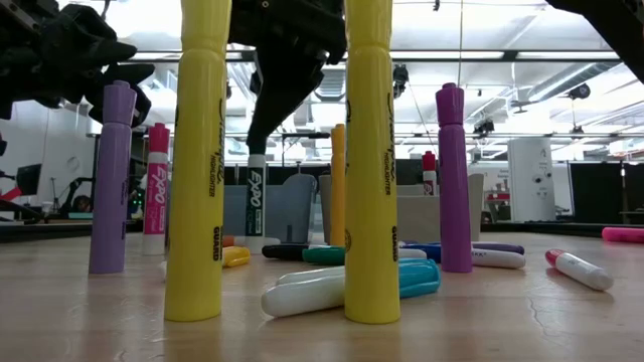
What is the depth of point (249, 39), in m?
0.33
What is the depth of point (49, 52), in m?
0.31
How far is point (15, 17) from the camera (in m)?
0.30
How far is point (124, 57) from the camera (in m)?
0.33
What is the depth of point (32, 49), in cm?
31.6
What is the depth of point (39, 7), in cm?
32.1
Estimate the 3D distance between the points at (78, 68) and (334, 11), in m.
0.26
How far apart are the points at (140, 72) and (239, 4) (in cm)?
14.2
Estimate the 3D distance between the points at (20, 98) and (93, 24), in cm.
11.9
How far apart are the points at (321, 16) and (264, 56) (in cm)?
6.7
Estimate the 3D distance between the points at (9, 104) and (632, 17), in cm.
71.6
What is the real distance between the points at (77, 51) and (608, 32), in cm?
57.8
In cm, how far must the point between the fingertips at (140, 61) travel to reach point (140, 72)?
1.4
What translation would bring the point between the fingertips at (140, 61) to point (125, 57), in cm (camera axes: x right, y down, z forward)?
-0.8, 0.1, -1.3
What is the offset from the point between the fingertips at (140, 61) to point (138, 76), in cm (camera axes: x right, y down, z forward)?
-0.7, 1.3, 0.8
